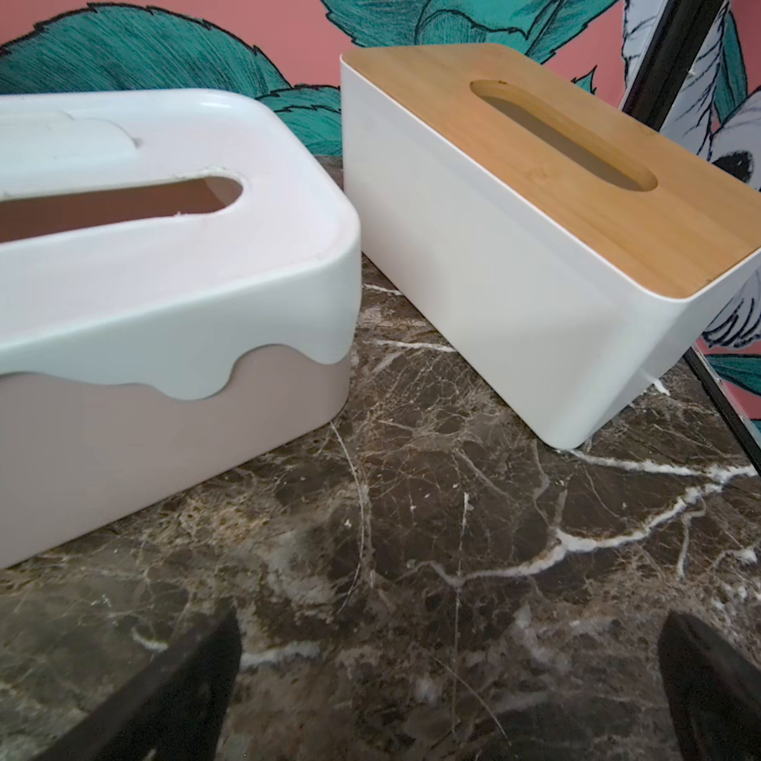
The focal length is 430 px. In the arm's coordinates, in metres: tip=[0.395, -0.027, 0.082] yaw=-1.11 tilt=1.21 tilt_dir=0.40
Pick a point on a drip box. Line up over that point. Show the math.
Drip box: at (93, 275)
Where the gripper would land: (416, 693)
Offset right in the picture ≈ -0.101 m
Offset up in the picture ≈ 0.073 m
Picture right, in the arm's axes = (cos(yaw), sin(yaw)) = (cos(-1.11), sin(-1.11)) = (0.445, -0.896)
Picture up, in the arm's axes = (-sin(yaw), cos(yaw)) = (0.896, 0.445)
Move = offset right * picture right + offset up * picture up = -0.101 * (0.445, -0.896) + 0.073 * (0.896, 0.445) = (0.020, 0.123) m
Target = tip + move = (0.395, -0.027) + (0.020, 0.123) = (0.415, 0.096) m
Distance to move = sqrt(0.020^2 + 0.123^2) = 0.125 m
Lined up to begin with (within 0.02 m)? 0.125 >= 0.02, so no
